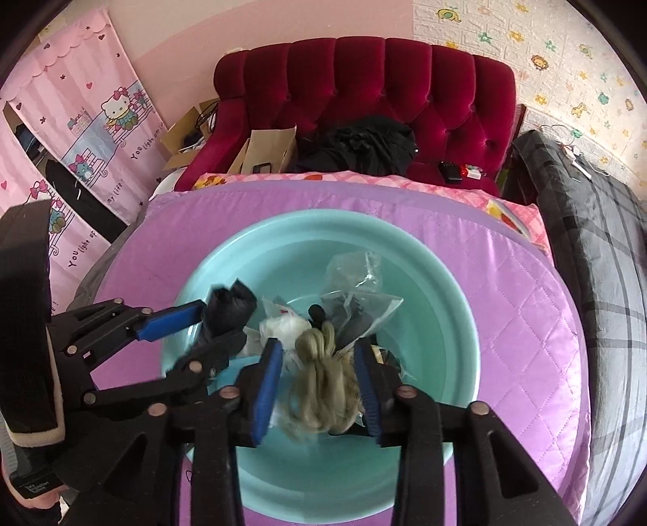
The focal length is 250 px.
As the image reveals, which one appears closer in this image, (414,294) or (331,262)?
(414,294)

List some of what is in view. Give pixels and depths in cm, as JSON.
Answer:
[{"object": "teal basin", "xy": [445, 304], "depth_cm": 18.1}, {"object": "white bag", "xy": [283, 328], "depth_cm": 21.3}, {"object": "purple quilted table cover", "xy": [526, 324], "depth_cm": 22.4}, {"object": "red tufted sofa", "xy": [364, 81], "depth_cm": 67.9}]

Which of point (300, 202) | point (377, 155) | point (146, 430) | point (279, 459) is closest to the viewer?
point (146, 430)

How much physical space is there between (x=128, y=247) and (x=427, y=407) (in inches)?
20.39

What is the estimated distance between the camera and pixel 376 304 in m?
0.189

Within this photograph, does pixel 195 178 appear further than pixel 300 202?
Yes

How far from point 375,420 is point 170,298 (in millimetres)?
344

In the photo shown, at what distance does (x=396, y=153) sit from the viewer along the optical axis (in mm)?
716

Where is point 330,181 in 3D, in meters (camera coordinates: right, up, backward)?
(0.019, 0.162, -0.382)

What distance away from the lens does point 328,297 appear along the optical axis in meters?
0.225

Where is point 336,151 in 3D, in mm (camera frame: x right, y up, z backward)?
(57, 422, -736)

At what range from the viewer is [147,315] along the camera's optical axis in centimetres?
13.8

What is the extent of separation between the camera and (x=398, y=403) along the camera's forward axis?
0.244 feet

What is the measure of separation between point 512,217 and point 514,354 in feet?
0.786

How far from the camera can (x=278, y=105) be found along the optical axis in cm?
81.0

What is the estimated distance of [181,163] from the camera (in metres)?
0.902

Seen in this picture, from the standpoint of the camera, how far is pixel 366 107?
0.753 metres
